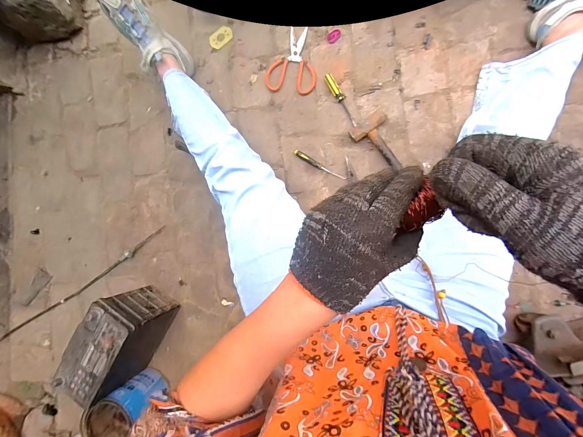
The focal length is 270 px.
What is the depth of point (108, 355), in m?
0.678
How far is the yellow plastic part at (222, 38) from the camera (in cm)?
80.8
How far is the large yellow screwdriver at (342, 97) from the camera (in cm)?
75.3
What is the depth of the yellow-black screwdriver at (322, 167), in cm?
76.2
